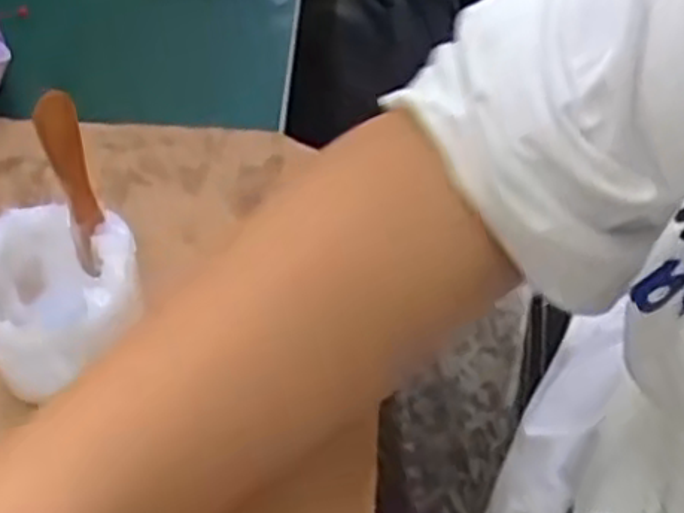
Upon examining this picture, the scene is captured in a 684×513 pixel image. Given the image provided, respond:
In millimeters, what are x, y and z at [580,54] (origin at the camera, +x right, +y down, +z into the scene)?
(72, -63, 305)

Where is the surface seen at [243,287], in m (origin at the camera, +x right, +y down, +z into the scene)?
(-0.032, 0.010, 0.297)

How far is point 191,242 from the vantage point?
44.4 cm

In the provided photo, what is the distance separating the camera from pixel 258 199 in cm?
46.4

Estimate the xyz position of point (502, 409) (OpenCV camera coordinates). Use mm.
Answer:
(91, 89, 555)

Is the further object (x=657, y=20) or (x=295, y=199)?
(x=295, y=199)

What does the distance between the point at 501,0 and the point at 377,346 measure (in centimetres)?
12.5

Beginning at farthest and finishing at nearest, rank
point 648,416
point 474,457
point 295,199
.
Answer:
point 474,457, point 648,416, point 295,199

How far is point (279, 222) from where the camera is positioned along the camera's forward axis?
314 mm

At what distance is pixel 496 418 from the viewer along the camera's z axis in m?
0.55

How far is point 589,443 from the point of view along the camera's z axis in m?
0.48

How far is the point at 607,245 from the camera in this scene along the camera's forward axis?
342 mm

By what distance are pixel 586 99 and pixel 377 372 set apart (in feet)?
0.37

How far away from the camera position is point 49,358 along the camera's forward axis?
34.4 cm

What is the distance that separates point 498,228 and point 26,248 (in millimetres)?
195

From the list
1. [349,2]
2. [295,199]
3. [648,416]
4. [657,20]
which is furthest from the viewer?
[349,2]

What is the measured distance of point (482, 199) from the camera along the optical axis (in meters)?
0.33

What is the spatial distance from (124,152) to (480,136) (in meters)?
0.22

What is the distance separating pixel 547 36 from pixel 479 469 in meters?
0.33

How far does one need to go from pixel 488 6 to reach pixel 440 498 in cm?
34.3

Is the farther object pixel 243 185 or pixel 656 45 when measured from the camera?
pixel 243 185

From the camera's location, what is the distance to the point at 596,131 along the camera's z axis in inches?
12.09

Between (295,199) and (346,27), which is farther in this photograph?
(346,27)
